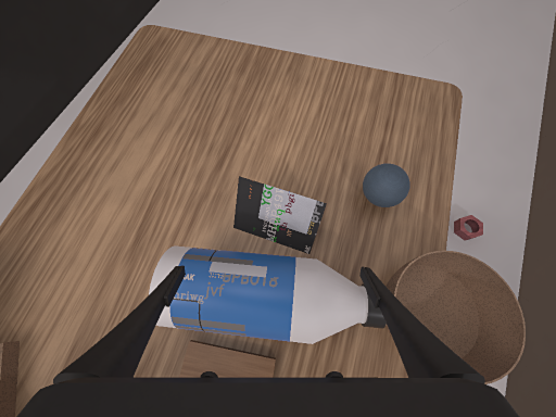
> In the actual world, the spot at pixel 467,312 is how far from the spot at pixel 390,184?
Roughly 0.12 m.
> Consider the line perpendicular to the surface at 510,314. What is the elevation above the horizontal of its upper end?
Roughly 3 deg.
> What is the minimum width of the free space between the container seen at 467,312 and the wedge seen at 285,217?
Roughly 0.07 m.
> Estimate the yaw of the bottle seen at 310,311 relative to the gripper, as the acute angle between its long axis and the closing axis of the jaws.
Roughly 5 deg.
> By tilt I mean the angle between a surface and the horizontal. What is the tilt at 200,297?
Roughly 13 deg.
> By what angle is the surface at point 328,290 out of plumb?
Roughly 59 deg.
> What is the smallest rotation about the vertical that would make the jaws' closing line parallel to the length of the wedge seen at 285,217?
Roughly 20 deg.
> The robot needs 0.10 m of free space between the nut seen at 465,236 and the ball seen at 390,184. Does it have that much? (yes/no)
No.
